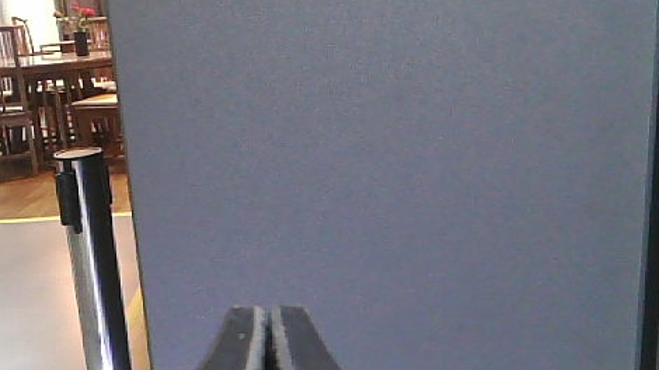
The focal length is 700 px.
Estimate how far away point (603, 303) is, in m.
0.515
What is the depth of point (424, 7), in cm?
46.1
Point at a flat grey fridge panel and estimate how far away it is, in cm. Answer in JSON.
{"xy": [410, 80], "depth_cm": 47.6}
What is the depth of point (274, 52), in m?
0.475
